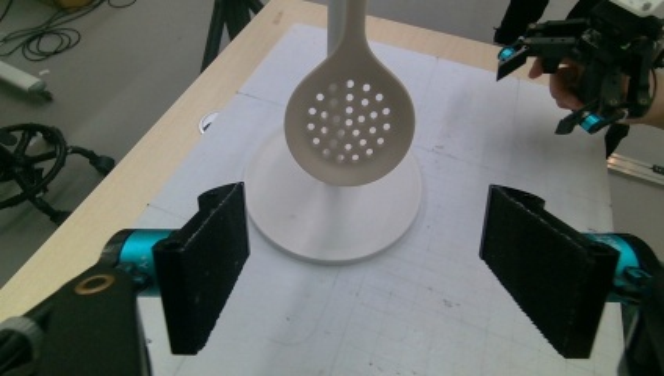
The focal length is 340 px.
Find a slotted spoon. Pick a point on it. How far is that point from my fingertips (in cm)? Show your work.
Where the fingertips would meet: at (361, 210), depth ≈ 11.4 cm
Slotted spoon: at (350, 126), depth ≈ 26.9 cm
Ahead = object depth - fingertip depth = 26.9 - 11.4 = 15.5 cm
Right of the fingertips ≈ 0.4 cm
Down from the fingertips ≈ -5.6 cm
Straight-line distance = √(ahead² + right² + down²) = √(15.5² + 0.4² + (-5.6)²) = 16.5 cm
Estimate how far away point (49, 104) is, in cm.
133.2
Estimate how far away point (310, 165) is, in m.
0.28
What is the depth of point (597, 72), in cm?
35.1
